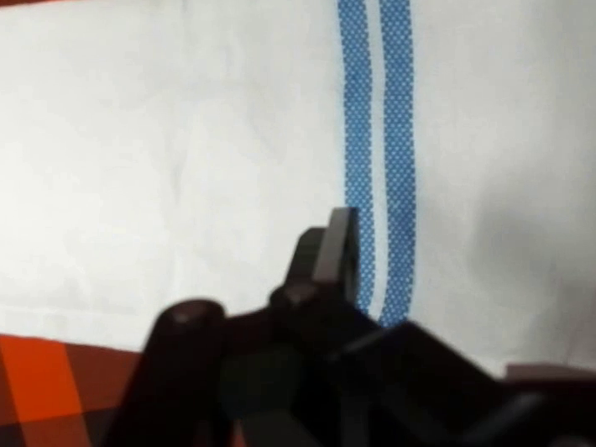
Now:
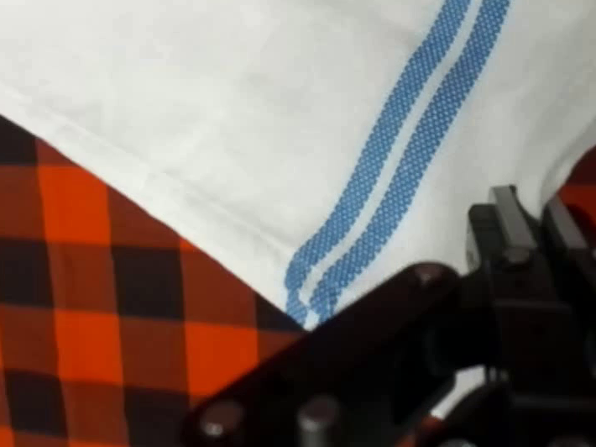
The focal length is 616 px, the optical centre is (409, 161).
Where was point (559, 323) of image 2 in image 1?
on the gripper
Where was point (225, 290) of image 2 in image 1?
out of view
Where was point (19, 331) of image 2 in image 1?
out of view
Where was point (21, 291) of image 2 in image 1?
out of view
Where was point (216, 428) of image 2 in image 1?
on the gripper
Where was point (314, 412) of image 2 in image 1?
on the gripper
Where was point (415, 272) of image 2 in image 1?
on the gripper
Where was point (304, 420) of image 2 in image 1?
on the gripper
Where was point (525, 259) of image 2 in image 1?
on the gripper
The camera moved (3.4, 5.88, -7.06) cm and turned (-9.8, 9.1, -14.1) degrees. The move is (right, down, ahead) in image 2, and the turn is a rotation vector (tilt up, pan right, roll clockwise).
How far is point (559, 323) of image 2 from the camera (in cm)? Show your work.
Same point in image 1: it moves with the camera, so can't triangulate
Depth ≈ 10.0 cm
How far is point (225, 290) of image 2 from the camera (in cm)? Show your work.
Same point in image 1: out of view, so can't triangulate
Depth ≈ 31.1 cm
